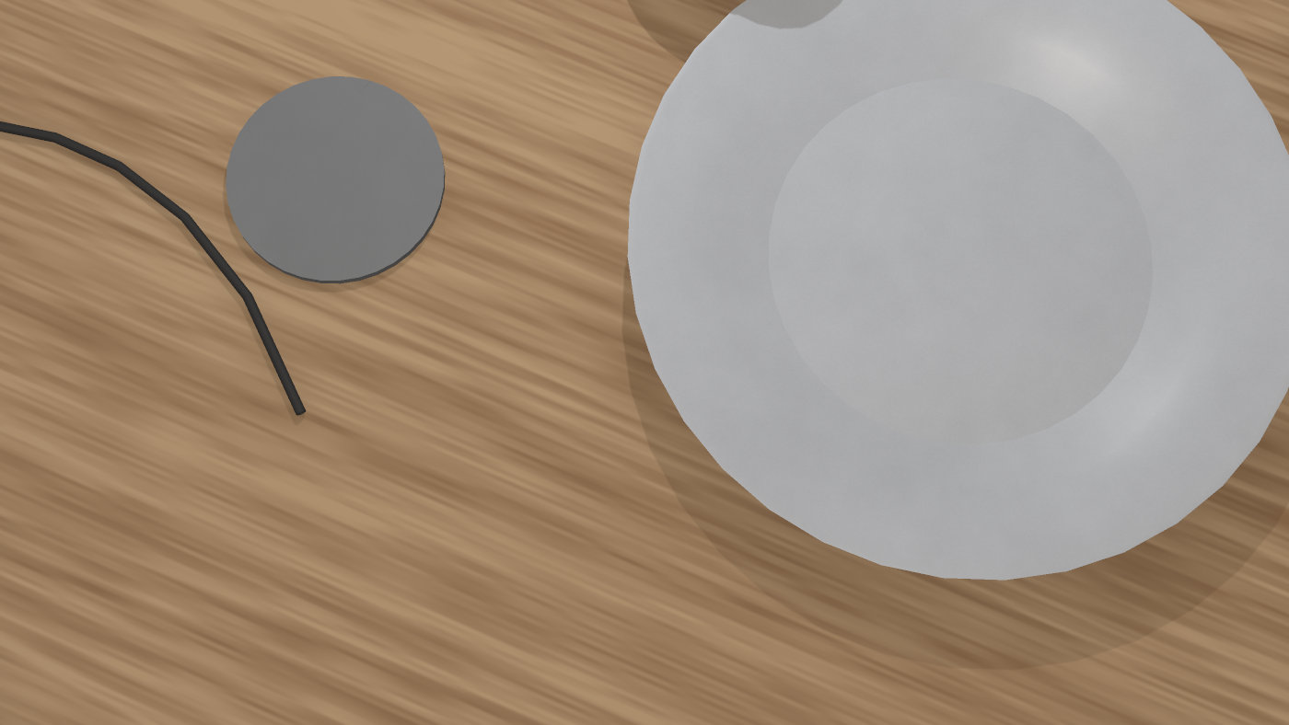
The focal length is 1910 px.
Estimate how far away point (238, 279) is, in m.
0.76
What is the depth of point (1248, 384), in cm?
73.6
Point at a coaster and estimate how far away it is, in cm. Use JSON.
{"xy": [335, 179], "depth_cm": 77.1}
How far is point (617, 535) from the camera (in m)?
0.74
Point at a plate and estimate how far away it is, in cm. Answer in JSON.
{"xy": [967, 272], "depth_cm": 76.4}
